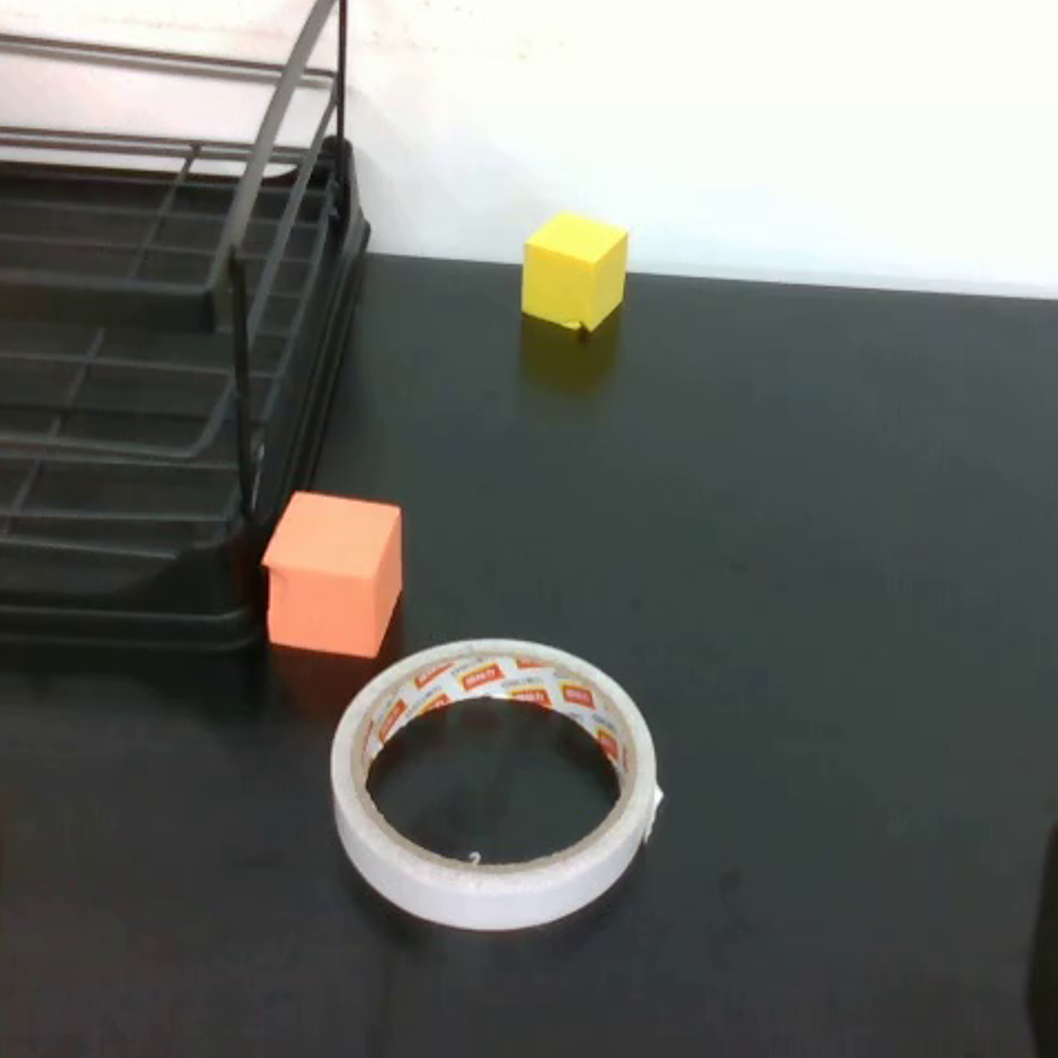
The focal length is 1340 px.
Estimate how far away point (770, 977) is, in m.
0.373
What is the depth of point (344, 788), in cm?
38.0
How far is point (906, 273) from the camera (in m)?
0.688
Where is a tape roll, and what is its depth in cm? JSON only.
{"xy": [444, 890], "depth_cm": 36.3}
